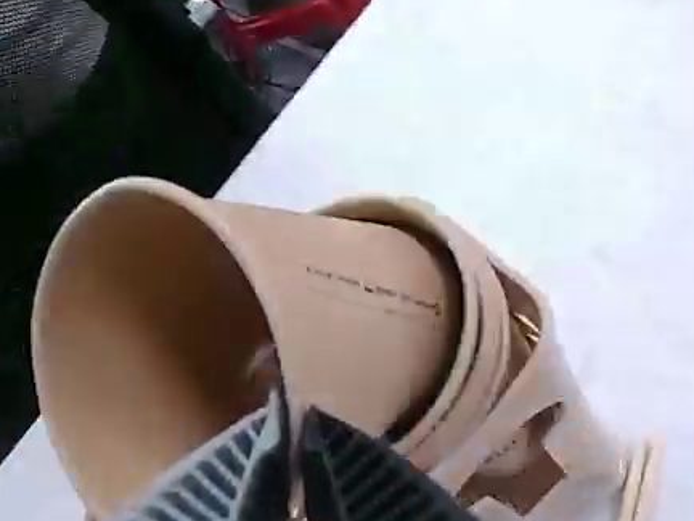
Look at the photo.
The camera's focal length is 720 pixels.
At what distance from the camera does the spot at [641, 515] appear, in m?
Roughly 0.287 m.
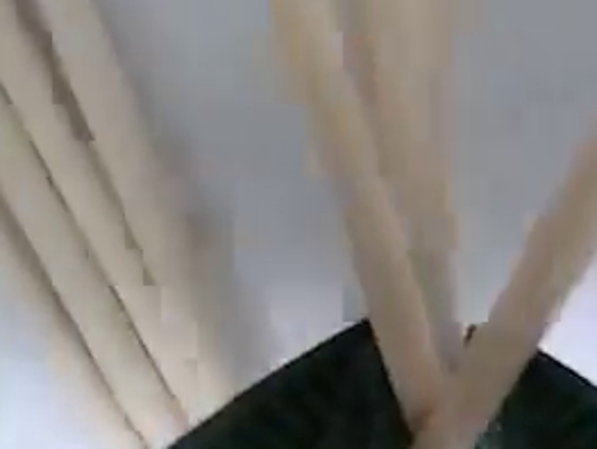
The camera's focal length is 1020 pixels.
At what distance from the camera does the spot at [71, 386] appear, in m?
Roughly 0.157 m.
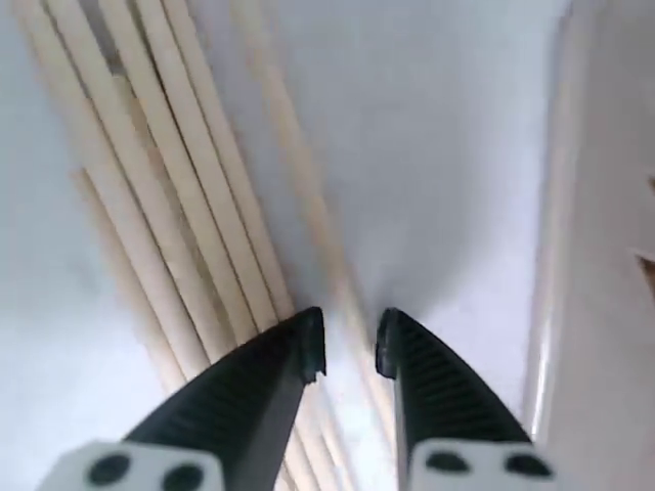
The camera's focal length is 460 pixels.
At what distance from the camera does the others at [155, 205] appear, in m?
Roughly 0.119 m.
